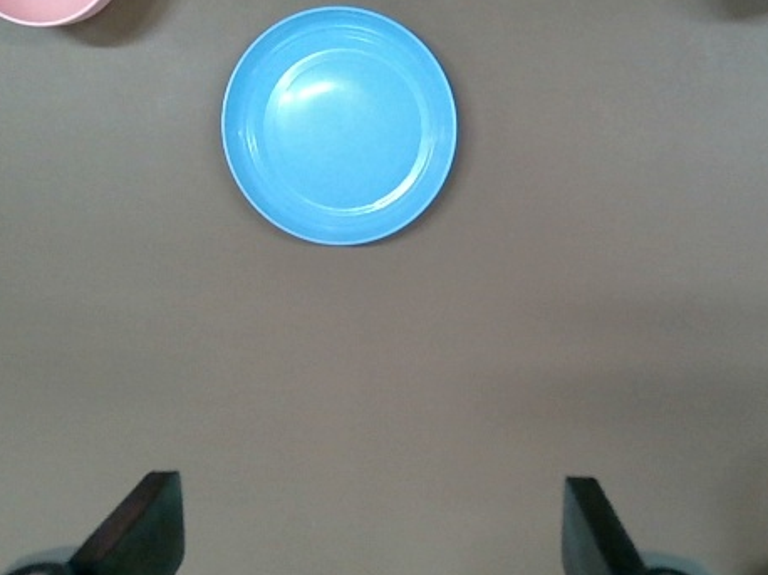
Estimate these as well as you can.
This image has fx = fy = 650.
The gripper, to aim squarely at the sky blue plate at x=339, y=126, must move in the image up.
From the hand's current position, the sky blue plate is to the left.
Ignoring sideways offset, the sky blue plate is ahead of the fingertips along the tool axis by four hundred twenty millimetres.
